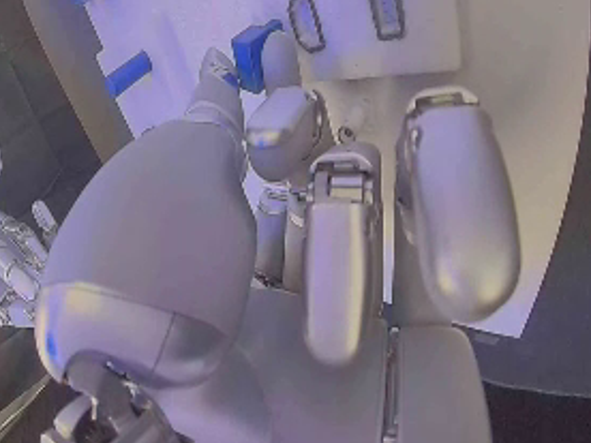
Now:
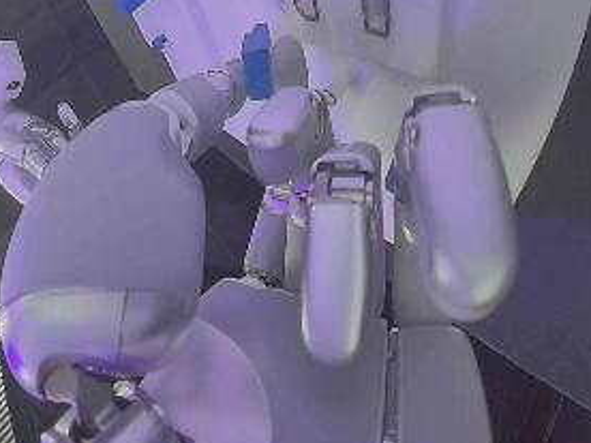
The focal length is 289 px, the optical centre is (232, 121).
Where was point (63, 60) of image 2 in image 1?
[52, 181]
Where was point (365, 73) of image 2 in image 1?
[380, 102]
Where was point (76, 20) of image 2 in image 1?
[66, 141]
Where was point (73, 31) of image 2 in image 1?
[63, 151]
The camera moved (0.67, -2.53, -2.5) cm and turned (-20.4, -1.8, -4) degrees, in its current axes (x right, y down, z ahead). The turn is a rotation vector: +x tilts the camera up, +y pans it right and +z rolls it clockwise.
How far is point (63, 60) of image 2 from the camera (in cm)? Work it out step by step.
In image 1: (52, 181)
Lens distortion: too large to triangulate
Depth by eye ~ 102.6 cm
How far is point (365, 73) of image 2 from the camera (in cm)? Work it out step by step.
In image 1: (380, 102)
Lens distortion: too large to triangulate
Depth by eye ~ 13.8 cm
